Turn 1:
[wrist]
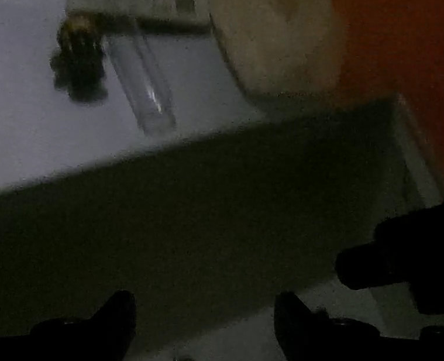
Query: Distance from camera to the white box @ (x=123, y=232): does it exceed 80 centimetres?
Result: no
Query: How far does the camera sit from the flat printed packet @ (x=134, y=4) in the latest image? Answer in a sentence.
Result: It's about 36.5 centimetres away.
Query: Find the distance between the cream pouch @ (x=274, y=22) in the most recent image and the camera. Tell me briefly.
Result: 35.8 centimetres.
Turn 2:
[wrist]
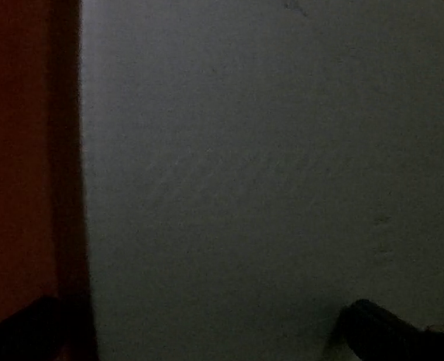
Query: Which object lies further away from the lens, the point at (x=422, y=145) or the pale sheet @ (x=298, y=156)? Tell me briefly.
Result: The point at (x=422, y=145).
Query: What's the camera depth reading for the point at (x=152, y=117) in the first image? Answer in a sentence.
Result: It's 34.3 centimetres away.
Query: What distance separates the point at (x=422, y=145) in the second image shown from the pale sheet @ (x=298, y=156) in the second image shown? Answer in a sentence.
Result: It's about 6.1 centimetres.
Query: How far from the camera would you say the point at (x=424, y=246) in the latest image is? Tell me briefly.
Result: Around 15.7 centimetres.
